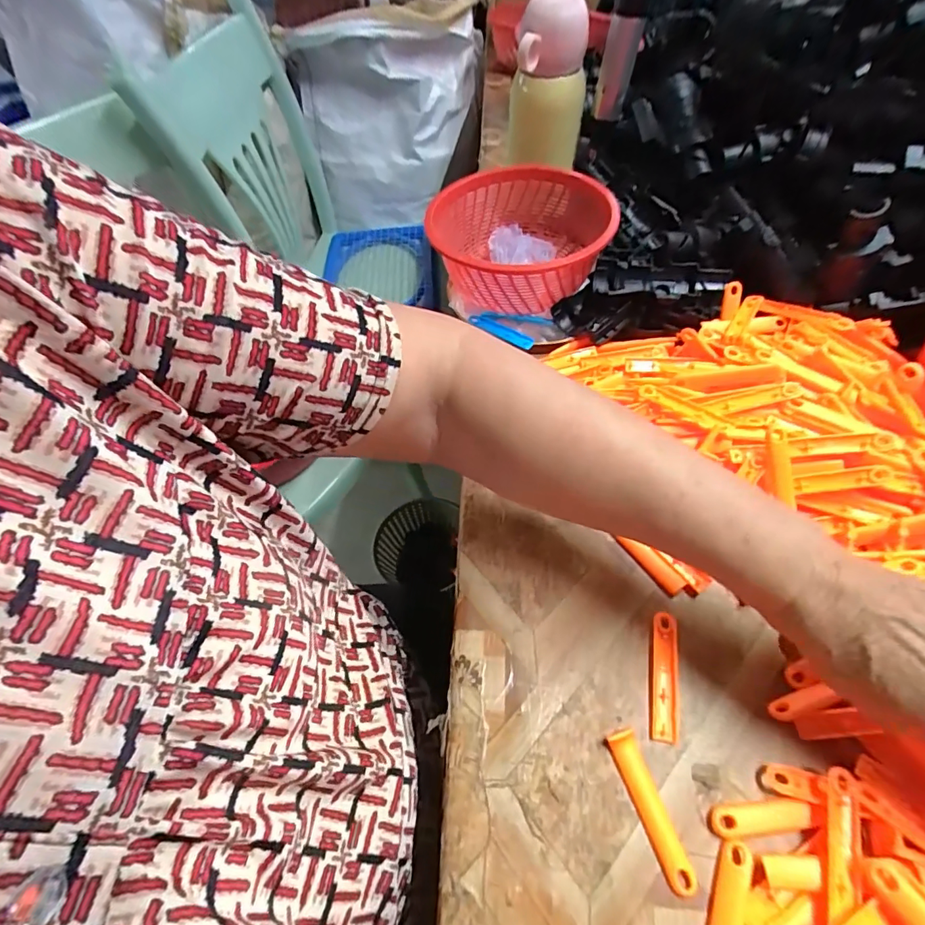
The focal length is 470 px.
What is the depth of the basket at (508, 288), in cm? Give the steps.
Endpoints: (423, 224), (619, 224)
Actual size ≈ 20.0 cm
Size in pixels = 619 − 423 = 196 px
Distance from the camera = focal length × actual size ÷ size in pixels = 470 × 20.0 ÷ 196 = 48.0 cm
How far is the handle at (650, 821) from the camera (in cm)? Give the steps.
Endpoints: (616, 731), (690, 898)
Actual size ≈ 10.1 cm
Size in pixels = √((690 − 616)² + (898 − 731)²) = 183 px
Distance from the camera = focal length × actual size ÷ size in pixels = 470 × 10.1 ÷ 183 = 25.9 cm
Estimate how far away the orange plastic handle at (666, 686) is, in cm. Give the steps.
Endpoints: (664, 612), (664, 744)
Actual size ≈ 8.3 cm
Size in pixels = 744 − 612 = 132 px
Distance from the camera = focal length × actual size ÷ size in pixels = 470 × 8.3 ÷ 132 = 29.6 cm
